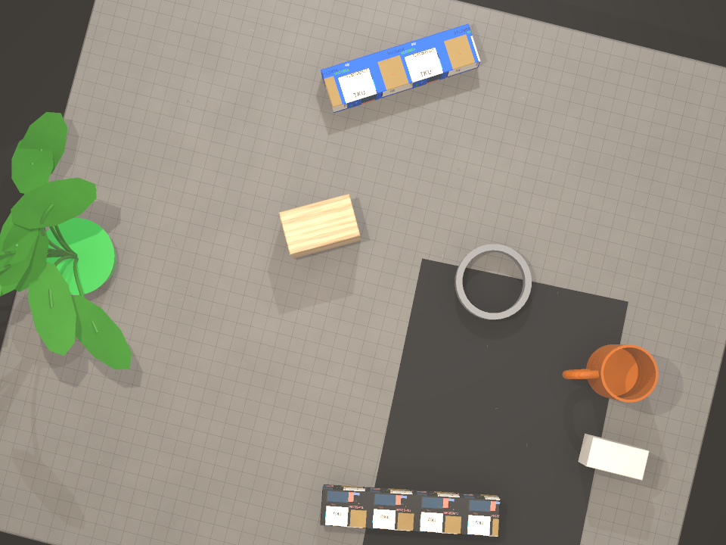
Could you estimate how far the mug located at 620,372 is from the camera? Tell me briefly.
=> About 1.52m from the camera.
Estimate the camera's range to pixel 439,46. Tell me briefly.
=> 1.51m, roughly.
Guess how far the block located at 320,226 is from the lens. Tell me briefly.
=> The block located at 320,226 sits about 1.47m away.
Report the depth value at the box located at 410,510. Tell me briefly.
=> The box located at 410,510 sits about 1.48m away.
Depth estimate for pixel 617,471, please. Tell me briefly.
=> I'd estimate 1.46m.
